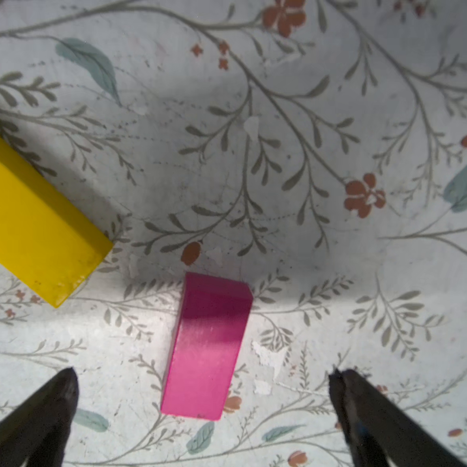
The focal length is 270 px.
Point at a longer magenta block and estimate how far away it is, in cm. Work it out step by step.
Pixel: (216, 306)
Edges: (194, 417), (221, 278)
Size in pixels = √((221 - 194)² + (417 - 278)²) = 142 px
True size ≈ 6.2 cm
Distance = focal length × true size / size in pixels = 270 × 6.2 / 142 = 11.8 cm
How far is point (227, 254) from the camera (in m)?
0.120
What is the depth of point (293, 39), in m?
0.101
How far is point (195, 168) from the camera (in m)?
0.109
